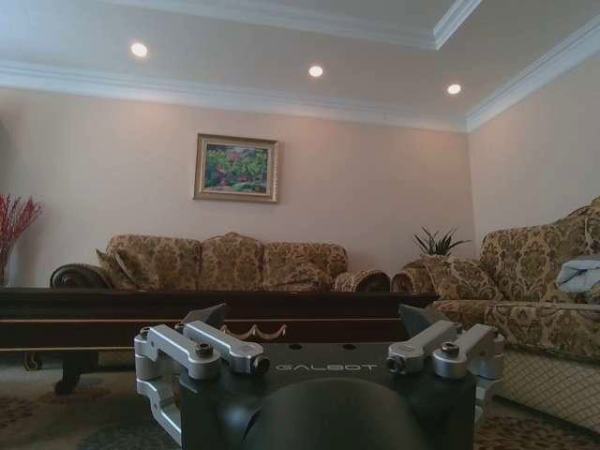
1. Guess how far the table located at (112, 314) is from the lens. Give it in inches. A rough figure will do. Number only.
48
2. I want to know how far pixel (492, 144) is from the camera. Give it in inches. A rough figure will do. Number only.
146
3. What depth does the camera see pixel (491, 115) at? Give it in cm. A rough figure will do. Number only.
374
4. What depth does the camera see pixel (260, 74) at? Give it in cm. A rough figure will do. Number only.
340
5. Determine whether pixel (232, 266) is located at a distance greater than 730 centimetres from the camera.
No.
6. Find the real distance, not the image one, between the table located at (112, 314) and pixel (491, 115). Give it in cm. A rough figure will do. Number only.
393
